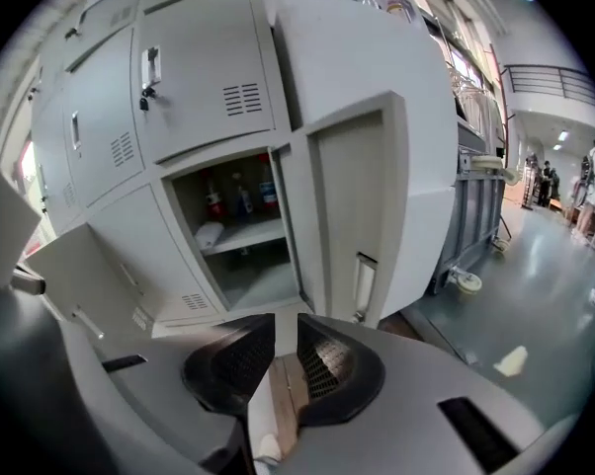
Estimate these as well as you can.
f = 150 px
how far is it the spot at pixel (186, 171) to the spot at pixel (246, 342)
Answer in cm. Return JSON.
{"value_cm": 35.2}
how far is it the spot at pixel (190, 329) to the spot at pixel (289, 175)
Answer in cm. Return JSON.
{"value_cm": 61.9}
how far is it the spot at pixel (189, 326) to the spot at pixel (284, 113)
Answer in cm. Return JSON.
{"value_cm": 70.3}
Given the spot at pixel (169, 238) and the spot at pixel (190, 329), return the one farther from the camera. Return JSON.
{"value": "spot at pixel (190, 329)"}
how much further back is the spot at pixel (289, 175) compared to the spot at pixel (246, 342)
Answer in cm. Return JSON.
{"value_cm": 20.5}
